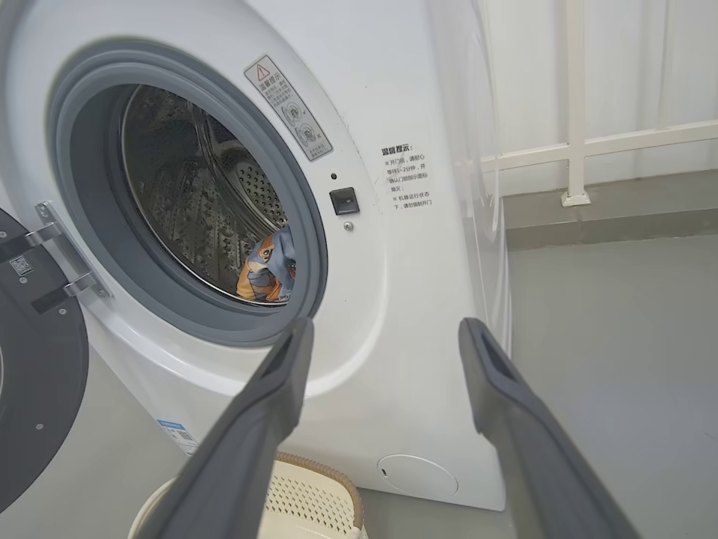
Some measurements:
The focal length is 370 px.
Input: Let me check the distance from pixel x=633, y=167 to the white railing at x=573, y=113.
A: 0.558 m
B: 1.136 m
C: 0.274 m
Output: C
Input: Could you estimate how far pixel x=92, y=468 is from the camera?
A: 1.317 m
B: 0.754 m
Output: B
Input: Depth estimate for pixel x=314, y=116, please.
A: 0.271 m
B: 0.436 m
C: 0.701 m
Output: A
Input: Please report the distance between the lens and pixel x=313, y=413.
A: 0.216 m
B: 0.448 m
Output: B
Input: Could you estimate how far the white railing at x=573, y=113 is from the camera?
A: 0.889 m
B: 1.659 m
Output: A
Input: Report the depth value at pixel x=81, y=509.
A: 0.663 m
B: 0.355 m
Output: A
Input: distance camera pixel x=587, y=52
A: 1.291 m
B: 0.556 m
C: 0.847 m
D: 0.364 m
Output: C
Input: What distance separates pixel x=599, y=85 from the camera?
A: 2.799 m
B: 1.565 m
C: 0.875 m
D: 5.005 m
Output: C
